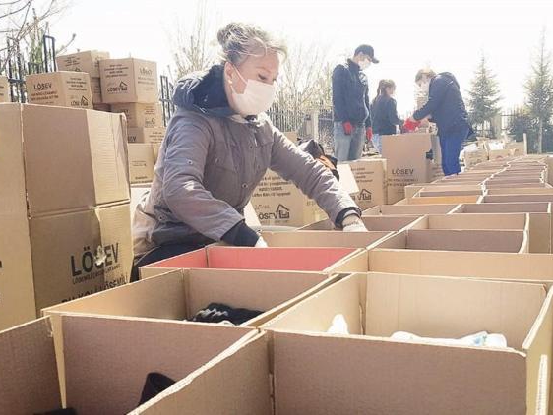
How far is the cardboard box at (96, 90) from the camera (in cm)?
631.6
